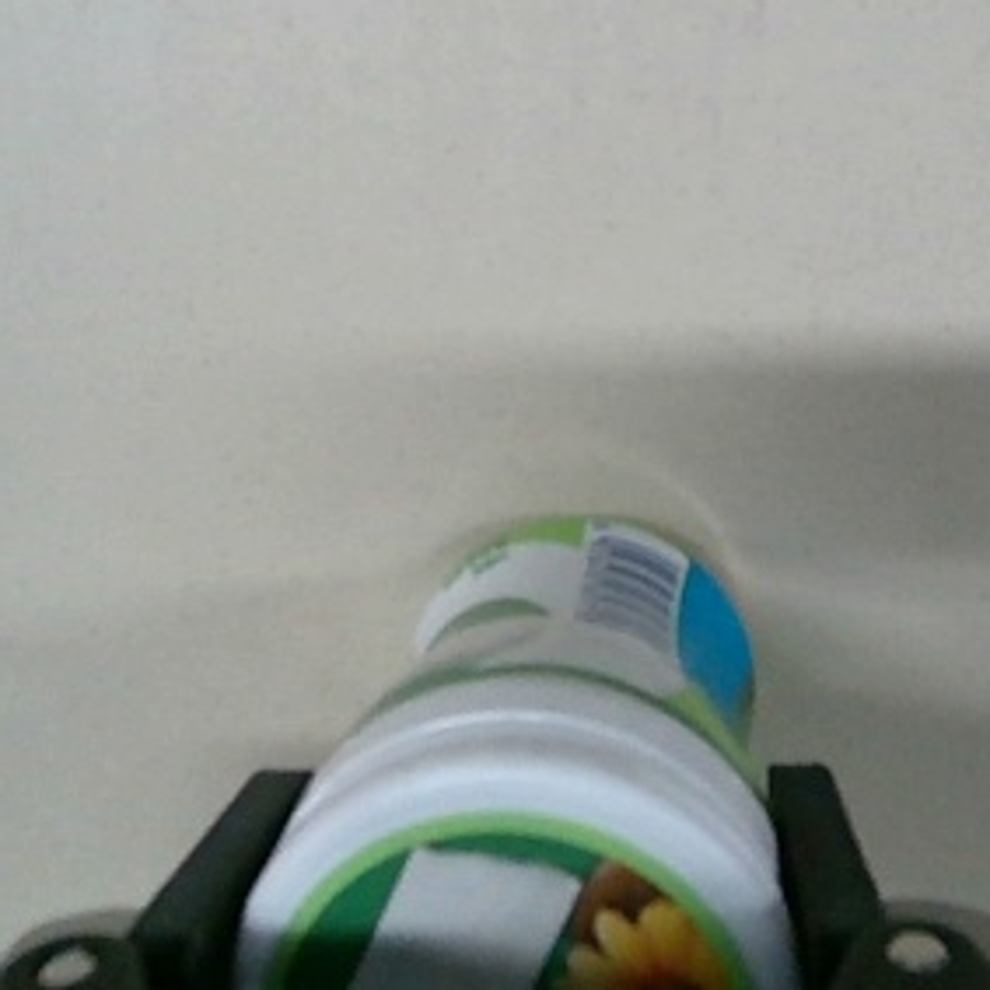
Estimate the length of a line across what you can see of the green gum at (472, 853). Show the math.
True size ~ 4.6 cm
Opposite edges: (271, 853), (778, 853)
Size in the image = 778 - 271 = 507 px
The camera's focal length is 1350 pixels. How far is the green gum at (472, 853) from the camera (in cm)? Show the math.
Distance = focal length * true size / size in the image = 1350 * 4.6 / 507 = 12.2 cm
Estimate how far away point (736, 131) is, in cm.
19.6
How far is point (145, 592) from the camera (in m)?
0.208
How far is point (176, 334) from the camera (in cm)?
20.3
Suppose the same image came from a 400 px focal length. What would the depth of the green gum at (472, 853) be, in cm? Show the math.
Distance = focal length * true size / size in the image = 400 * 4.6 / 507 = 3.6 cm
